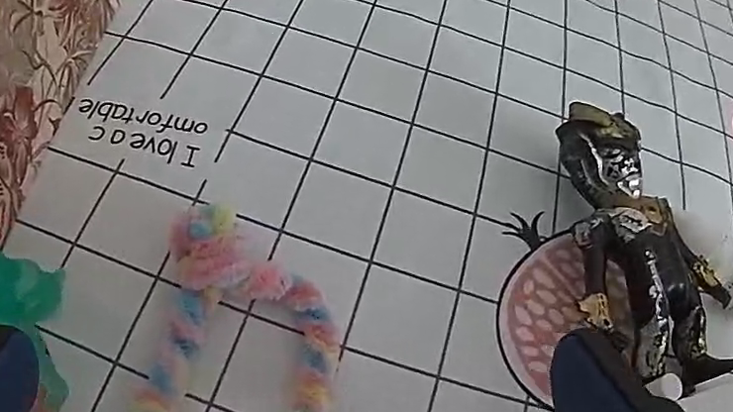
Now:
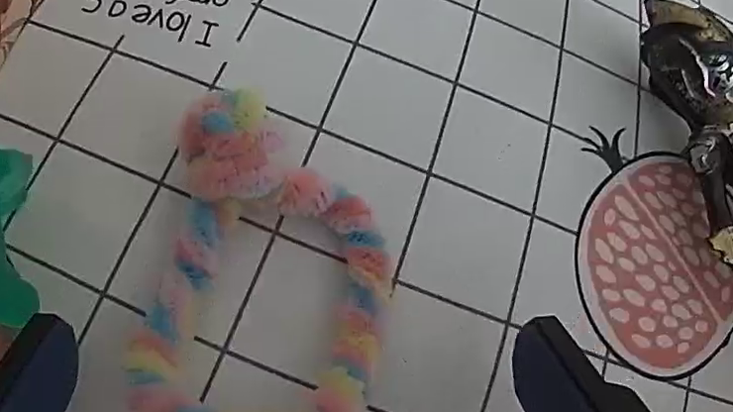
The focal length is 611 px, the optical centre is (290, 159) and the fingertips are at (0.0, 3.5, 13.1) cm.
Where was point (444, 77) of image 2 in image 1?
[383, 182]
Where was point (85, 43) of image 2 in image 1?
[93, 166]
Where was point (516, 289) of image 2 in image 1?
[445, 350]
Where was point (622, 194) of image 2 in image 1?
[540, 267]
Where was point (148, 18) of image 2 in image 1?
[142, 144]
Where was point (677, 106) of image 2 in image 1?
[581, 191]
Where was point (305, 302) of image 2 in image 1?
[271, 365]
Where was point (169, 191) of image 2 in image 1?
[164, 283]
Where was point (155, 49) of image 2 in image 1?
[149, 170]
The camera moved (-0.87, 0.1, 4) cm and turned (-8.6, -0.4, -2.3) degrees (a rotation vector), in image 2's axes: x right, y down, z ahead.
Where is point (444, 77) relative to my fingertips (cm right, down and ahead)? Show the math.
In image 1: (383, 182)
Lens distortion: small
Without the rotation = (383, 182) rotated by (8.6, 0.4, 2.3) degrees = (389, 94)
Disparity in x = 389 - 444 = -55 px
Pixels from centre = 389 - 290 = 99 px
Depth = (focal length · move right - pixels from centre · move ahead) / disparity = (611 · (-0.87) - 99 · 4) / (-55) = (-531.57 - 396) / (-55) = -927.57 / (-55) = 16.9 cm
Right of the camera = (x - centre x) · depth / focal length = (444 - 290) · 16.9 / 611 = 4.3 cm
Down from the camera = (y - centre y) · depth / focal length = (77 - 159) · 16.9 / 611 = -2.3 cm
Offset = (right, down, depth) - fingertips = (4.3, -2.3, 16.9) - (0.0, 3.5, 13.1) = (4.3, -5.8, 3.8) cm
Between the fingers? no
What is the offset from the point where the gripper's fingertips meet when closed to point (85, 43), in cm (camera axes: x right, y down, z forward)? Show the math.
In image 1: (93, 166)
Lens distortion: too large to triangulate
Estimated depth ≈ 15.7 cm
Right of the camera ≈ -5.6 cm
Down from the camera ≈ -3.1 cm
Offset = (right, down, depth) - fingertips = (-5.6, -3.1, 15.7) - (0.0, 3.5, 13.1) = (-5.6, -6.6, 2.6) cm
Between the fingers? no
